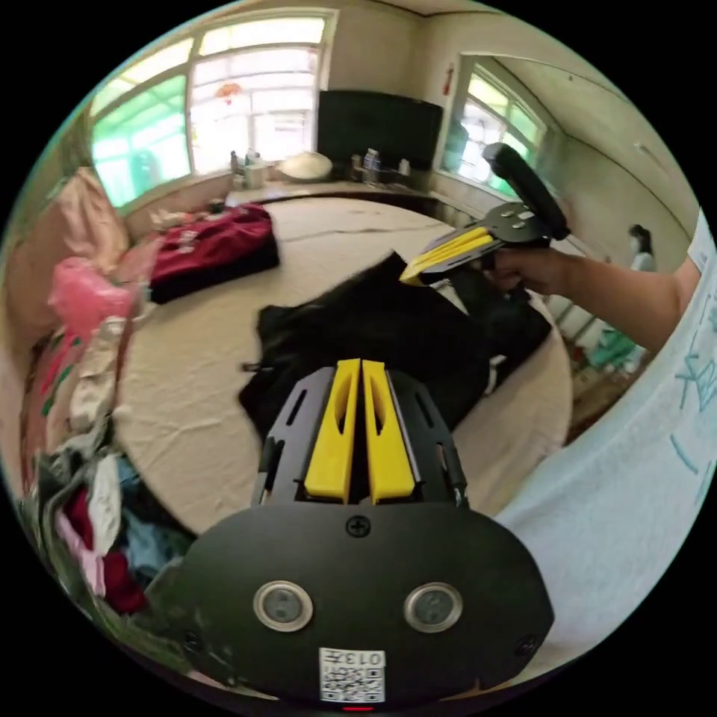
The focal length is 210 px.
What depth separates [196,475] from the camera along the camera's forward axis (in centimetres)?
23.1

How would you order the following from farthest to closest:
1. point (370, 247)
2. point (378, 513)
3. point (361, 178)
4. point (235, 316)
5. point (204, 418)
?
point (361, 178) > point (370, 247) > point (235, 316) > point (204, 418) > point (378, 513)

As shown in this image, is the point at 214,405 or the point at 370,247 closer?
the point at 214,405

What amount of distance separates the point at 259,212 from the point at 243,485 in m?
0.698

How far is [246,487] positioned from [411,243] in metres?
0.896

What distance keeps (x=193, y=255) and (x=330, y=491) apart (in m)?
0.660

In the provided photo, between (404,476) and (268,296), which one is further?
(268,296)

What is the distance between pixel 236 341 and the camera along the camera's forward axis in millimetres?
374

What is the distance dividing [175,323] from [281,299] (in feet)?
0.915

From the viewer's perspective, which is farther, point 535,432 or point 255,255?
point 255,255

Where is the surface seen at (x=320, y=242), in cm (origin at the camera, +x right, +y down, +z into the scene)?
(-14.5, -42.2, 64.4)

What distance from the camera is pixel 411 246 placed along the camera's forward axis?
0.715 m

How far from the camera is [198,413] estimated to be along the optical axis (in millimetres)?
285

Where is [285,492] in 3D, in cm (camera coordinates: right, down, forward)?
(-2.5, 4.2, 5.8)

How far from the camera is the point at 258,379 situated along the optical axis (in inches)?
10.08

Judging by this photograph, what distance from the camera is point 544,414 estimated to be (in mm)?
355

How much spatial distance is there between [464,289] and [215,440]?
1.943 ft

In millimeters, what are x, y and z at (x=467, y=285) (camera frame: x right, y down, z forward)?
(262, -195, 460)

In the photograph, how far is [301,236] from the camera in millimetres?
664

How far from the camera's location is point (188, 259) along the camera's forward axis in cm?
40.3

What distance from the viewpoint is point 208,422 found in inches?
11.06

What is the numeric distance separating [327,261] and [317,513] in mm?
630

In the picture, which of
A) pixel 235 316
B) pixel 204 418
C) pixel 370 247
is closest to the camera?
pixel 204 418
